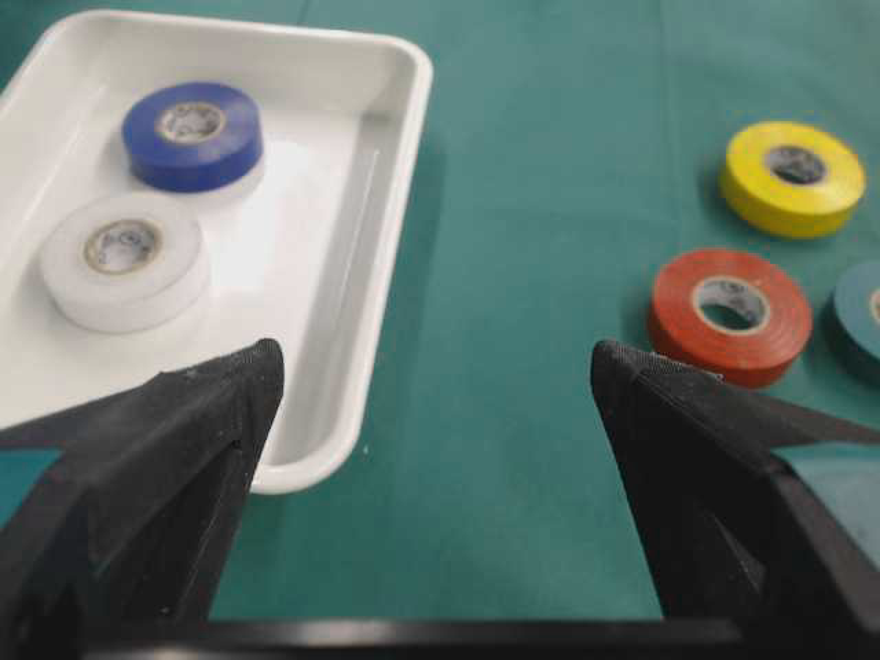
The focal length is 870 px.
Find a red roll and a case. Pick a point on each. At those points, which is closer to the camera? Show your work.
Red roll: pixel (681, 310), depth ≈ 41.5 cm
Case: pixel (387, 165), depth ≈ 46.8 cm
Compare the depths: 41.5 < 46.8
Closer to the camera: red roll
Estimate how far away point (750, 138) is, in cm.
49.4
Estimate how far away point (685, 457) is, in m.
0.121
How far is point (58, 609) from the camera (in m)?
0.087
